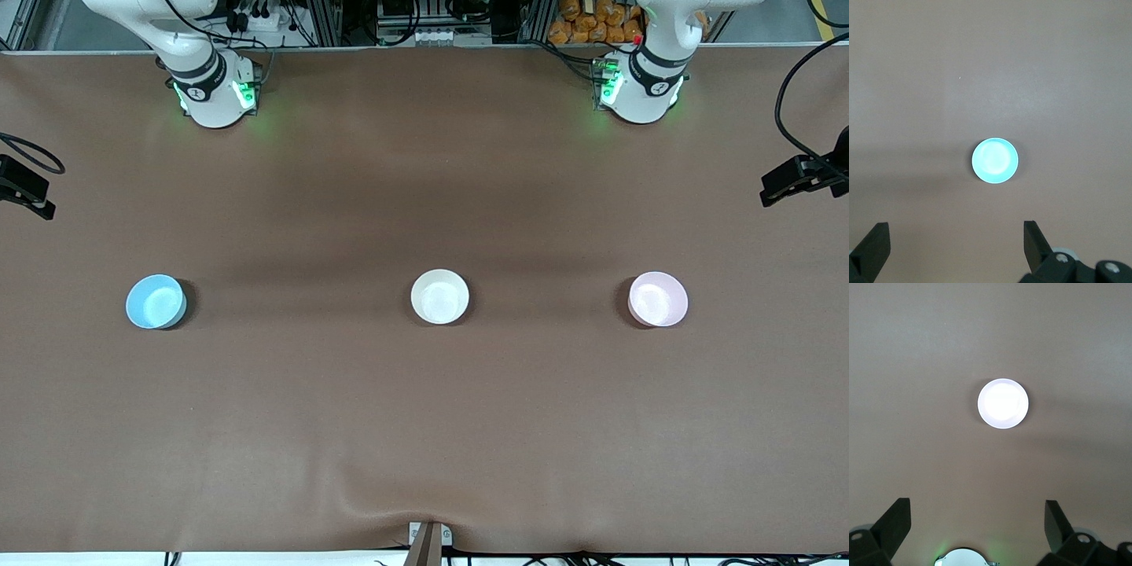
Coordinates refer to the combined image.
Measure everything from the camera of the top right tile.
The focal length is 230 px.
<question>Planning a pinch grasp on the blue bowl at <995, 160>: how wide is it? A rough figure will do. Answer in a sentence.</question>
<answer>That'd be about 12 cm.</answer>
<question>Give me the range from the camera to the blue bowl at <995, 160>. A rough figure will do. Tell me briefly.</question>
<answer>Depth: 62 cm.</answer>
